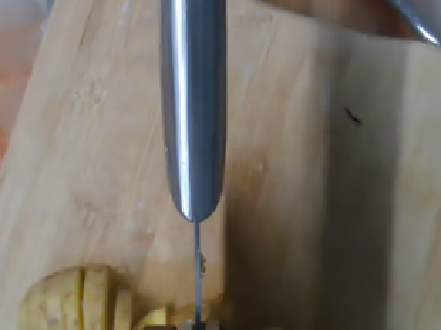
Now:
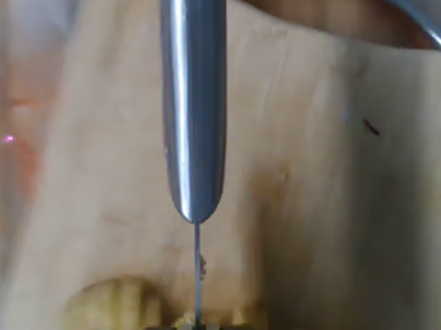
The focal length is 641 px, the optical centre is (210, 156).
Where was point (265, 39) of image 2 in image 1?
[248, 22]
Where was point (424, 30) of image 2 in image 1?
[408, 20]
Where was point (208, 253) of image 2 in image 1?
[182, 241]
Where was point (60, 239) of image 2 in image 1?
[27, 222]
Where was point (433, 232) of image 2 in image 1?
[412, 224]
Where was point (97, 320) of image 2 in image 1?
[58, 311]
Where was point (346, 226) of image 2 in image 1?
[325, 216]
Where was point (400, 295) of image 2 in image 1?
[377, 288]
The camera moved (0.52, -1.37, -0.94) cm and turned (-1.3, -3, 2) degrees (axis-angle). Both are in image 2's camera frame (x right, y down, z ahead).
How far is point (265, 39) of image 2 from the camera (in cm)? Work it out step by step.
In image 1: (248, 22)
Lens distortion: small
Without the rotation = (248, 22) rotated by (1.3, 3, -2) degrees = (277, 4)
Disparity in y = 4 - 39 = -35 px
Pixels from centre = 4 - 156 = -152 px
Depth = (focal length * move down - pixels from centre * move ahead) / disparity = (641 * (-1.37) - (-152) * (-0.94)) / (-35) = (-878.17 - 142.88) / (-35) = -1021.05 / (-35) = 29.2 cm
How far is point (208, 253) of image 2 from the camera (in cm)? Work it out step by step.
In image 1: (182, 241)
Lens distortion: small
Without the rotation = (182, 241) rotated by (1.3, 3, -2) degrees = (218, 227)
Disparity in y = 227 - 253 = -26 px
Pixels from centre = 227 - 156 = 71 px
Depth = (focal length * move down - pixels from centre * move ahead) / disparity = (641 * (-1.37) - 71 * (-0.94)) / (-26) = (-878.17 - (-66.74)) / (-26) = -811.43 / (-26) = 31.2 cm
